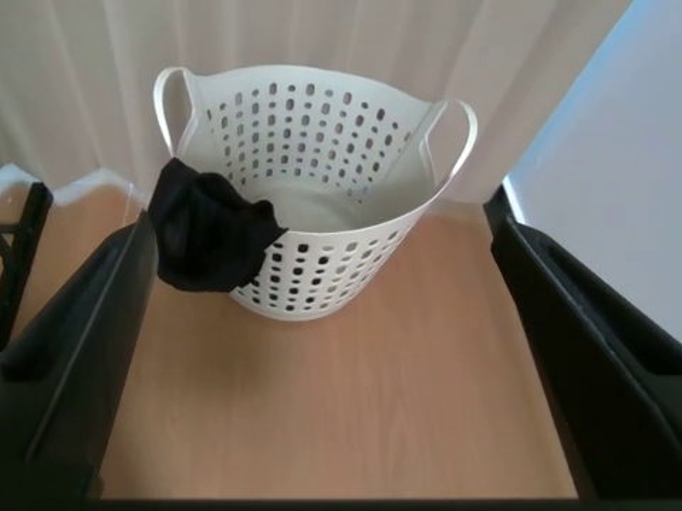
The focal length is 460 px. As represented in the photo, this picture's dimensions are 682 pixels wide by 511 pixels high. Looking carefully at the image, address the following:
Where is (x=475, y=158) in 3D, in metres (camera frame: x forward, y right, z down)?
(0.999, 0.280, -0.205)

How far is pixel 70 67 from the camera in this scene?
0.771m

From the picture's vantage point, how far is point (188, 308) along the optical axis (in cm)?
85.9

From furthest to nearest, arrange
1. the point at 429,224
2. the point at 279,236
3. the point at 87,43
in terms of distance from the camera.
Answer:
the point at 429,224, the point at 87,43, the point at 279,236

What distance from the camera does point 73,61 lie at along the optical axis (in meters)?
0.761

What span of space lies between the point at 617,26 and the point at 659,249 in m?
0.370

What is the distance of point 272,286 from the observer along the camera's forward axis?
73.2cm

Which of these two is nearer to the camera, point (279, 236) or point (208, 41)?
point (279, 236)

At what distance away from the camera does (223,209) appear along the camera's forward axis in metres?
0.591

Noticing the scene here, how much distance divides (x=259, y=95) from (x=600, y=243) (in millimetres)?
641

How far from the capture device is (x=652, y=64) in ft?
2.377

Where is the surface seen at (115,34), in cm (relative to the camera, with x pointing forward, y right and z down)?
(66.5, -34.3, -33.8)

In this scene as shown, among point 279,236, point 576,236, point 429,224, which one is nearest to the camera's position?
point 279,236

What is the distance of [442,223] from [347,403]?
1.627 ft

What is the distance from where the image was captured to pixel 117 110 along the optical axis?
792mm

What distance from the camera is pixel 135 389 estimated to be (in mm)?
752

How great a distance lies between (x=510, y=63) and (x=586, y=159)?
8.46 inches

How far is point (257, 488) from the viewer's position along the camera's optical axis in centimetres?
70.9

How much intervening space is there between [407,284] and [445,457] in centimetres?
34.1

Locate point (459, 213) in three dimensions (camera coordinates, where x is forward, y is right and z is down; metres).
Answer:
(1.125, 0.279, -0.099)

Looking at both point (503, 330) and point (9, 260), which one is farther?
point (503, 330)

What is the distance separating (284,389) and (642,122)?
711mm

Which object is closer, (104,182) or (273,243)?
(273,243)
